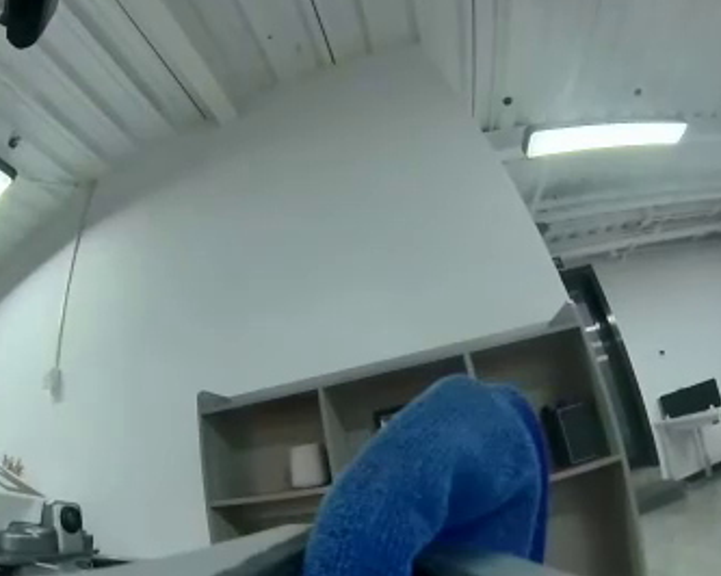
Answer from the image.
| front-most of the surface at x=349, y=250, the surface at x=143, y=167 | The surface at x=349, y=250. |
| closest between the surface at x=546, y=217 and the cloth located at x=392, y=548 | The cloth located at x=392, y=548. |
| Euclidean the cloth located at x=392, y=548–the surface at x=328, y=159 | 132 cm. |
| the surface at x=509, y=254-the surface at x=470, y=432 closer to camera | The surface at x=470, y=432. |
